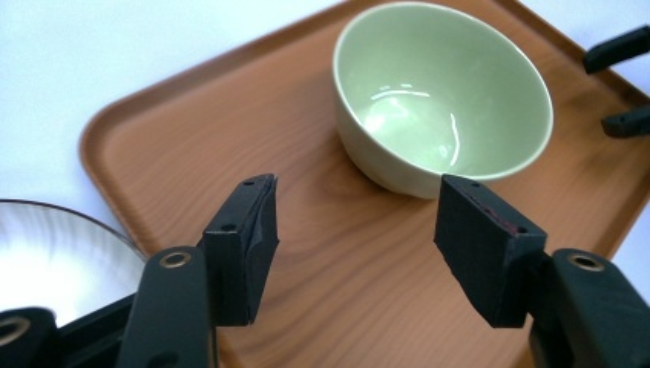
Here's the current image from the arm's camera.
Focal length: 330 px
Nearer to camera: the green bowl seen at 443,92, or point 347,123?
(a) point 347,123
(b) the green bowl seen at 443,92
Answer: a
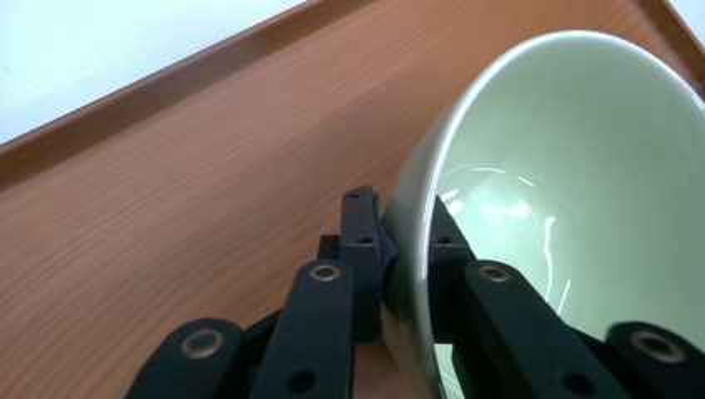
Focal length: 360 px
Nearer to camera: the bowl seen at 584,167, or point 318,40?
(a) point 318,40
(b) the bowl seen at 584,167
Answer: b
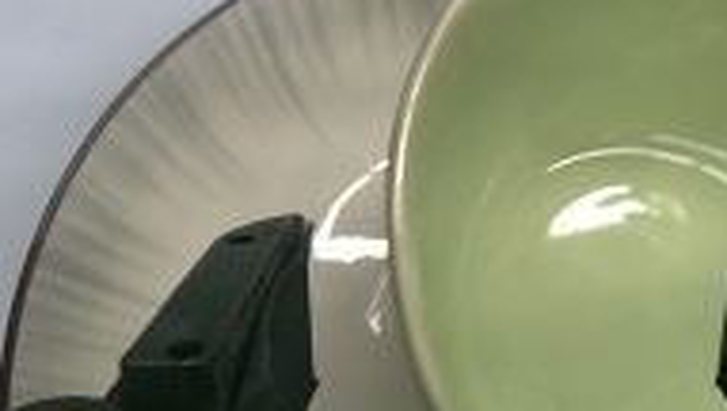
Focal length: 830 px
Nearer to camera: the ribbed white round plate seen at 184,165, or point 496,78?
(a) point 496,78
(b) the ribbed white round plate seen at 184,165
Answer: a
